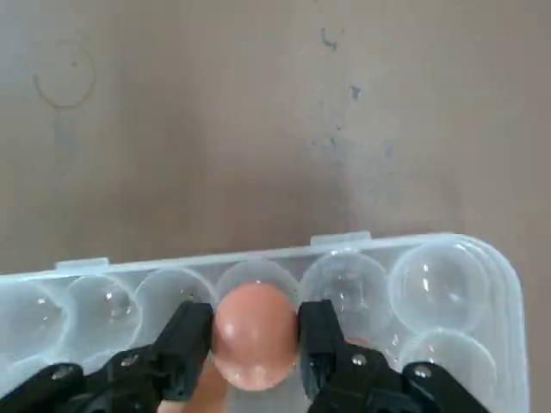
For my depth test, please say which of the orange-brown egg at [254, 330] and the spot at pixel [529, 221] is the farther object.
spot at pixel [529, 221]

How far away does the spot at pixel [204, 164] sit from the point where this was shot? (in cm) Number only.
20.9

Estimate how far from the lens the spot at pixel [175, 297] is. (in cm) Number only.
19.7

Quick sanity check: the spot at pixel [382, 390] more than 4 centimetres out from the camera?
yes

please estimate depth for the spot at pixel [166, 207]
(in cm) Number only.
21.3

Depth reading at the spot at pixel [179, 197]? (in cm) Number only.
21.2

